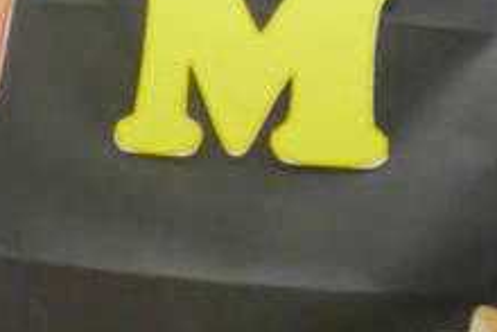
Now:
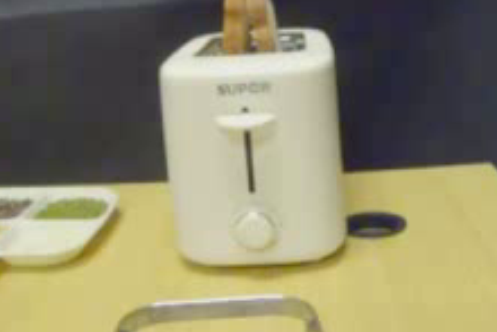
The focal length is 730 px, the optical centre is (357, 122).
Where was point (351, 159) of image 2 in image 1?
out of view
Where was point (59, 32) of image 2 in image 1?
[281, 301]
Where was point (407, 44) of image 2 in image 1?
out of view
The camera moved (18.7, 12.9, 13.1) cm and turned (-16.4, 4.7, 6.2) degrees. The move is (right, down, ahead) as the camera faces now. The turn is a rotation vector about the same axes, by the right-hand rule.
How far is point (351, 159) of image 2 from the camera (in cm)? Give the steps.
In image 1: out of view, so can't triangulate
Depth by eye ≈ 87.0 cm
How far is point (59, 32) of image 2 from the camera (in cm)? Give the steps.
In image 1: (281, 301)
Lens distortion: too large to triangulate
Depth by eye ≈ 78.4 cm
